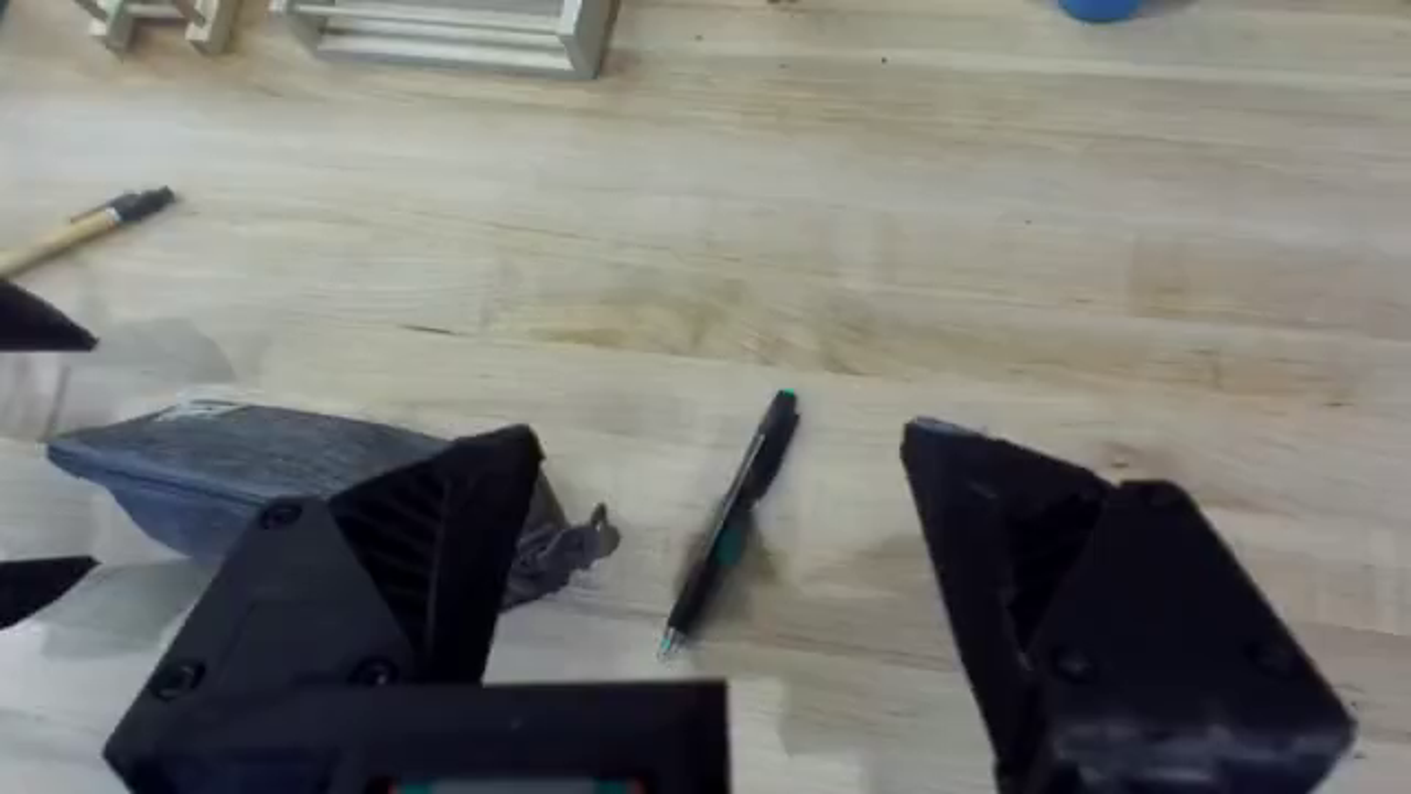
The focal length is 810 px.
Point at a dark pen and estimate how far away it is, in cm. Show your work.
Location: (733, 519)
Endpoints: (674, 651), (792, 392)
Size in the image = sqrt((792 - 674)**2 + (651 - 392)**2) = 285 px
True size ~ 13.8 cm
Distance from the camera = focal length * true size / size in the image = 810 * 13.8 / 285 = 39.2 cm
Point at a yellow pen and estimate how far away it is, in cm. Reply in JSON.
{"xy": [89, 223], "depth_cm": 47.7}
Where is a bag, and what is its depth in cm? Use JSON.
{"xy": [243, 462], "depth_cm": 35.3}
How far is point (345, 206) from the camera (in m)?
0.470
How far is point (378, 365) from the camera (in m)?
0.443
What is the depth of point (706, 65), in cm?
46.5
